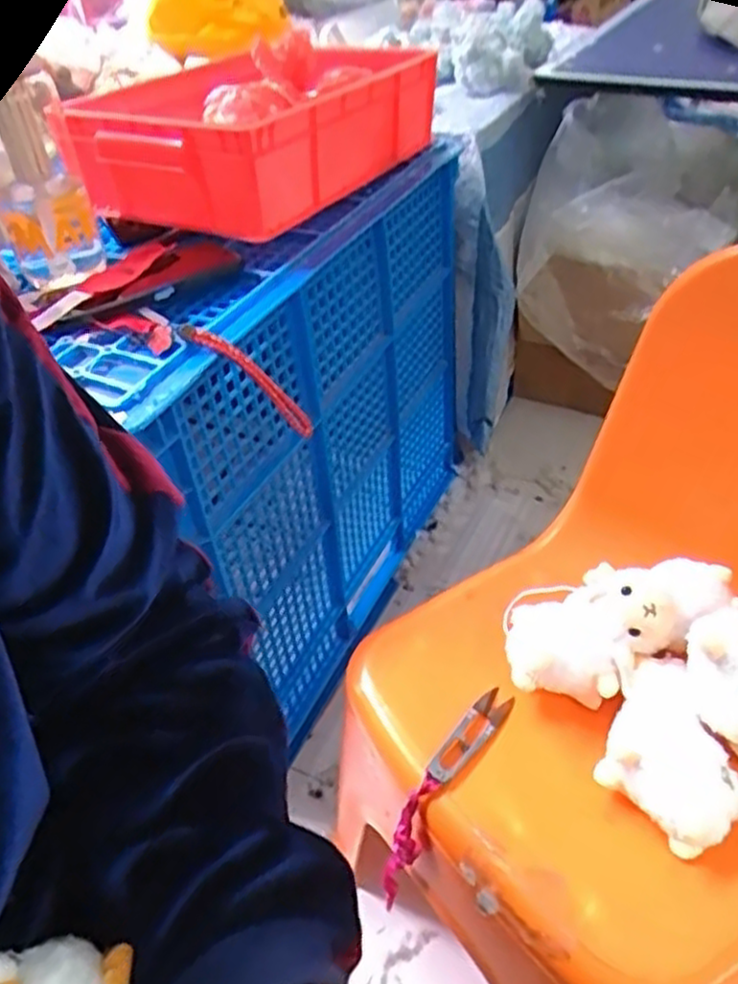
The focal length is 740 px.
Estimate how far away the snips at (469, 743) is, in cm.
53.3
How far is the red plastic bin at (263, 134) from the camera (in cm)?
75.4
